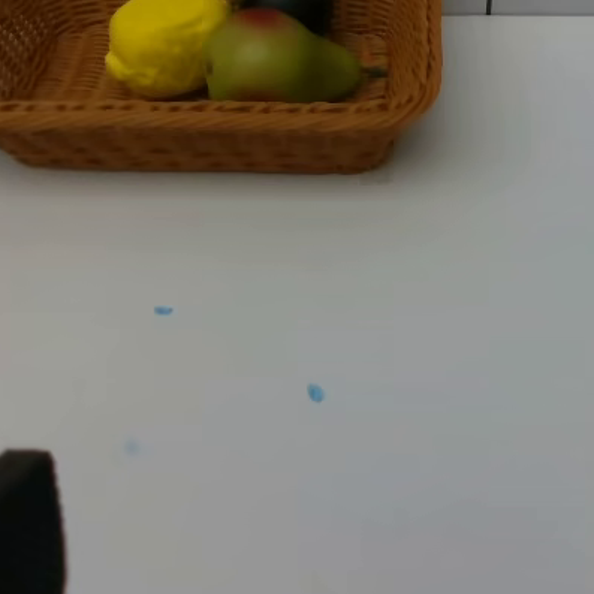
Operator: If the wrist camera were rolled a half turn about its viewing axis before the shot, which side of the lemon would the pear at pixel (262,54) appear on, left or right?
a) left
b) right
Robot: a)
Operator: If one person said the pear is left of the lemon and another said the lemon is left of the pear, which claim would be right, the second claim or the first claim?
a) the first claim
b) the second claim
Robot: b)
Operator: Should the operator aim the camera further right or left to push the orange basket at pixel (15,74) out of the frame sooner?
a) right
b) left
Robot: a)
